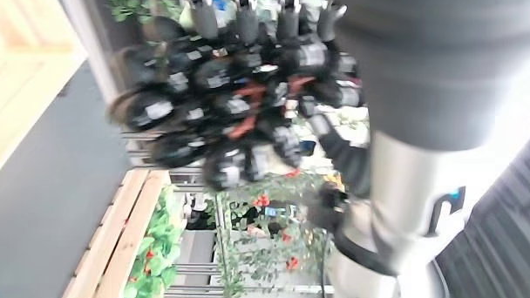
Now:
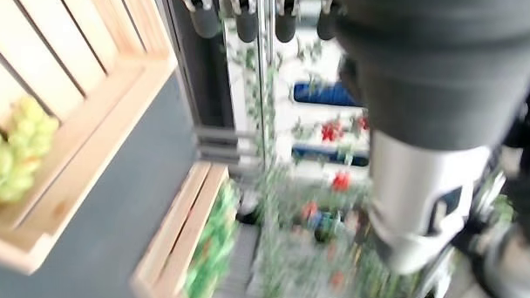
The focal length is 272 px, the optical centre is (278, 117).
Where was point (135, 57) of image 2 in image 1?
[29, 51]
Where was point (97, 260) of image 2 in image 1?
[5, 296]
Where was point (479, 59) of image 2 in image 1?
on the gripper
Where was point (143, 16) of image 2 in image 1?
[33, 1]
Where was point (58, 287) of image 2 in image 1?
out of view
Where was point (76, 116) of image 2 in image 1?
out of view
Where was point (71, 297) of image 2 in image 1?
out of view
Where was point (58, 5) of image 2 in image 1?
out of view
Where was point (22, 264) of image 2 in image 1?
out of view
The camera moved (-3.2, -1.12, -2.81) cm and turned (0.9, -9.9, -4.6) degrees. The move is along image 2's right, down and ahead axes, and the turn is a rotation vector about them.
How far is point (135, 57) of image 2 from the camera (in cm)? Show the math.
Same point in image 1: (29, 51)
Lens distortion: small
Corrected for the turn = (29, 51) rotated by (-0.9, 9.9, 4.6) degrees = (110, 48)
Parallax in x = 110 - 135 = -25 px
Pixels from centre = 110 - 278 = -168 px
Depth = (focal length * move right - pixels from centre * move ahead) / parallax = (272 * (-3.2) - (-168) * (-2.81)) / (-25) = (-870.4 - 472.08) / (-25) = -1342.48 / (-25) = 53.7 cm
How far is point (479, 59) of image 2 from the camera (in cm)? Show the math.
Same point in image 1: it moves with the camera, so can't triangulate
Estimated depth: about 5.5 cm
